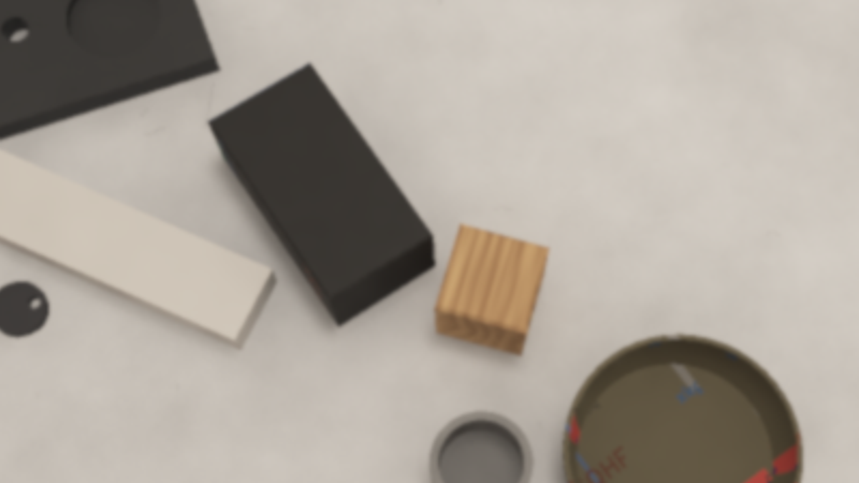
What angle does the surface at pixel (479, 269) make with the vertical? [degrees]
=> 90
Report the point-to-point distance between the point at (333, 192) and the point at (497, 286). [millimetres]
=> 63
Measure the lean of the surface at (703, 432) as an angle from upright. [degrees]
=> 90
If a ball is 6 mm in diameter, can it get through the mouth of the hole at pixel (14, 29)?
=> Yes.
